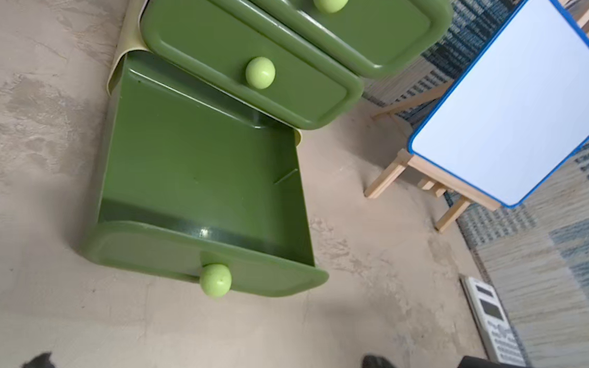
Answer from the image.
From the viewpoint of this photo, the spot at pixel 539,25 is 19 inches away.
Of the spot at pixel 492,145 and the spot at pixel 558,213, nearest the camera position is the spot at pixel 492,145.
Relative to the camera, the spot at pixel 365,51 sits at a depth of 11 inches.
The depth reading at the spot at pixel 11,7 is 11 inches.
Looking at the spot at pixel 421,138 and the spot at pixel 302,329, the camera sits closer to the spot at pixel 302,329.
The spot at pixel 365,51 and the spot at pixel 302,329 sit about 9 inches from each other.
